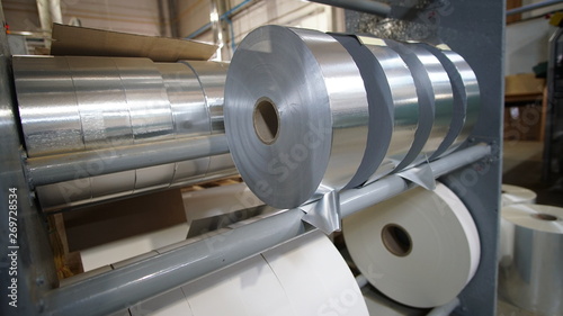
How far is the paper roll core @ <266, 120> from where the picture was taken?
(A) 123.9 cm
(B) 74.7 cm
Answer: B
